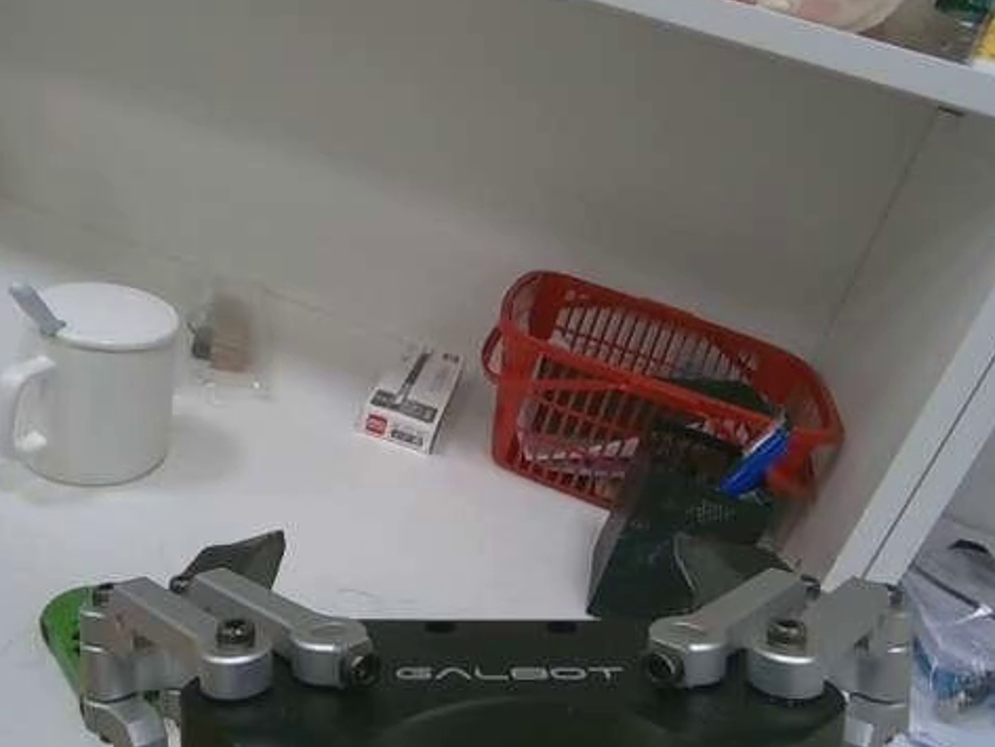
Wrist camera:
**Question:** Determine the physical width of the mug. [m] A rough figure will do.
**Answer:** 0.10

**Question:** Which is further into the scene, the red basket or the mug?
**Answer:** red basket

